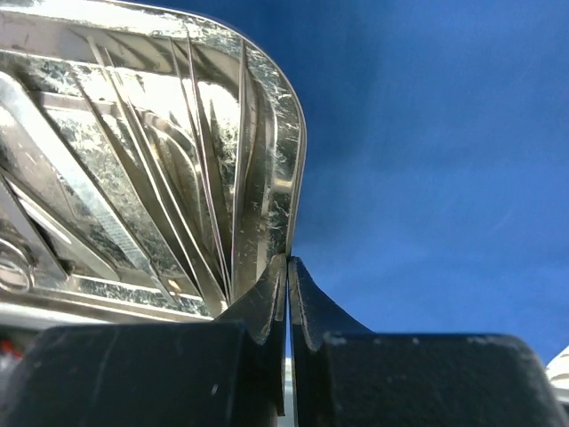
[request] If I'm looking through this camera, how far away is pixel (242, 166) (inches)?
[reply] 5.2 in.
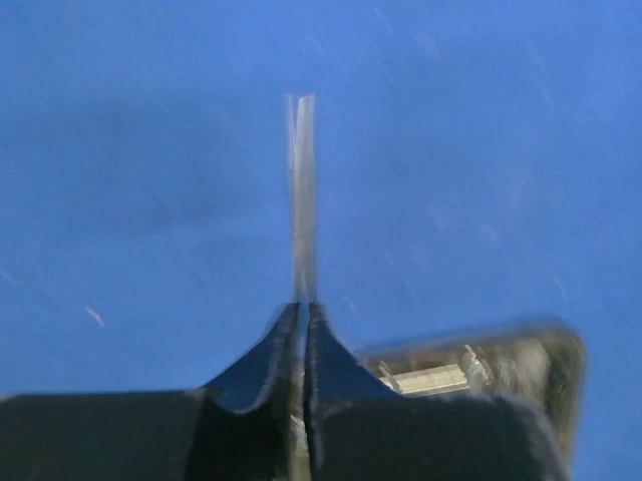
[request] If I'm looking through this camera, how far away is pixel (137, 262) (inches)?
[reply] 9.2 in.
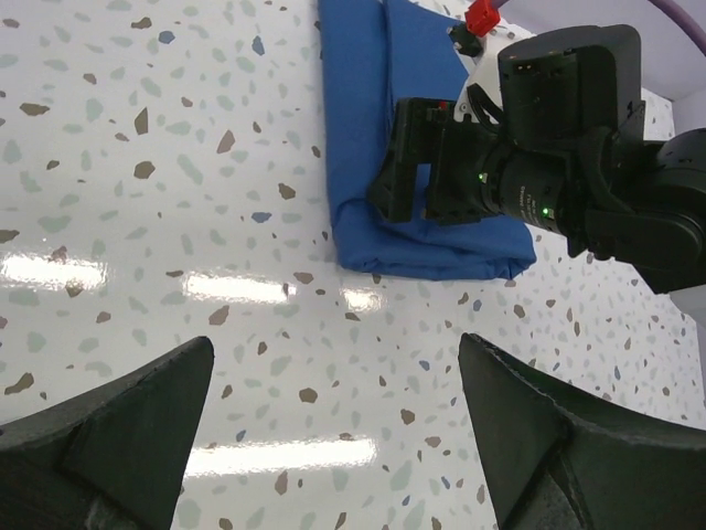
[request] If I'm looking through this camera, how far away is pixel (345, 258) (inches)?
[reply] 16.4 in.
